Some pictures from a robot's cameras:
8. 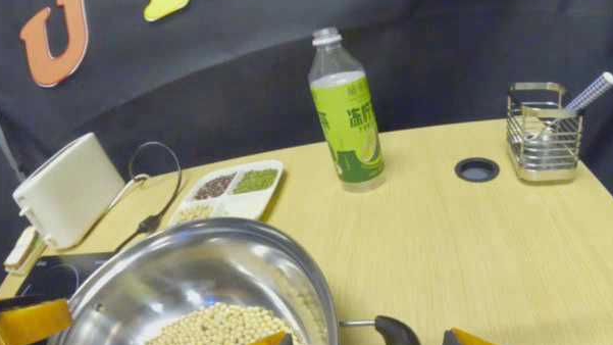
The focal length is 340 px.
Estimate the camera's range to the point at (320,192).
42.2 centimeters
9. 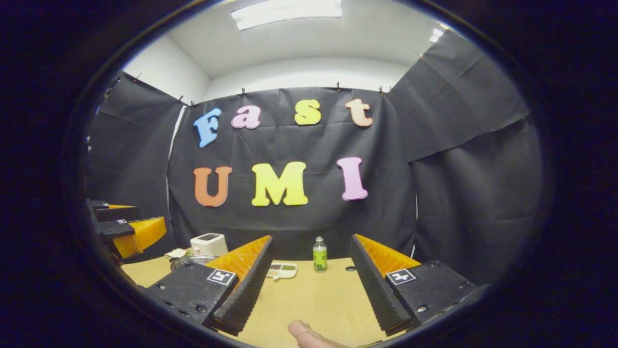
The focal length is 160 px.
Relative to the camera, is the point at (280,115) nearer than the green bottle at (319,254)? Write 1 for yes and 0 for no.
0
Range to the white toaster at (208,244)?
55.6 centimeters
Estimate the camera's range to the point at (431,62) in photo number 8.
55.6 centimeters
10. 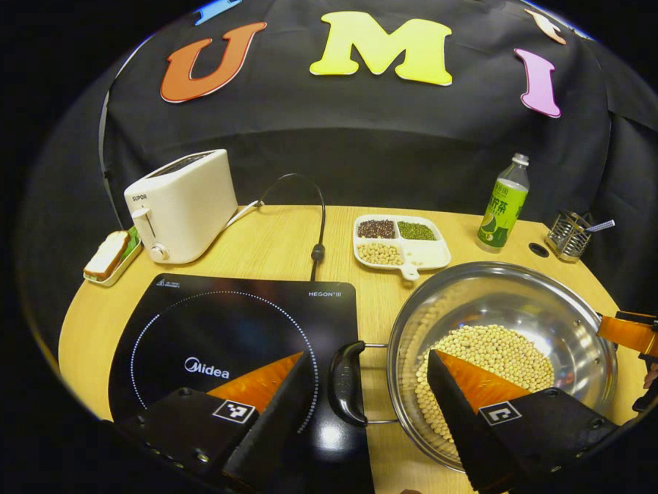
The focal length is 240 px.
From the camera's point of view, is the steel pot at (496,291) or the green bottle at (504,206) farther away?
the green bottle
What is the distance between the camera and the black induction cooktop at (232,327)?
20.3 centimeters
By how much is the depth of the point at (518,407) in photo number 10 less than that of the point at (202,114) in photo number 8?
64.8 centimeters
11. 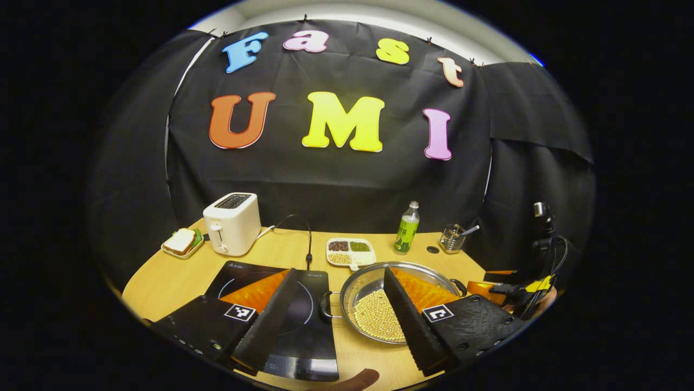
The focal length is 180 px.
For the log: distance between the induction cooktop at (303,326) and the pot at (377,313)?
14.6 centimeters
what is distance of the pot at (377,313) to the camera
27.0 centimeters
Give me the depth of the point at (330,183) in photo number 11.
74.0 centimeters
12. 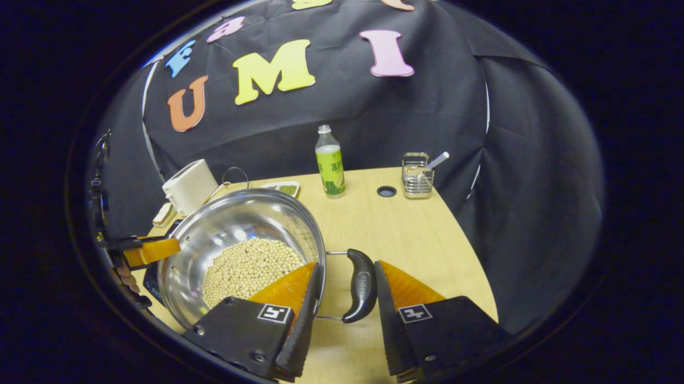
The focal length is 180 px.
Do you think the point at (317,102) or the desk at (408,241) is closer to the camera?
the desk at (408,241)
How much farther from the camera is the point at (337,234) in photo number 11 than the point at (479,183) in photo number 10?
15.3 centimeters
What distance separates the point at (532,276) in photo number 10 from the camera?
19.3 centimeters
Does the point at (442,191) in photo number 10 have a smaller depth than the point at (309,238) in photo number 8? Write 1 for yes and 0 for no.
0
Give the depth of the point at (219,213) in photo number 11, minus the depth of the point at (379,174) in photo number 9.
-57.8 centimeters
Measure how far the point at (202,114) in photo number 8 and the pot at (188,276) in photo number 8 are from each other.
50.3 centimeters
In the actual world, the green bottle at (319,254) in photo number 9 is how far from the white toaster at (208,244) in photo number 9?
52.2 centimeters
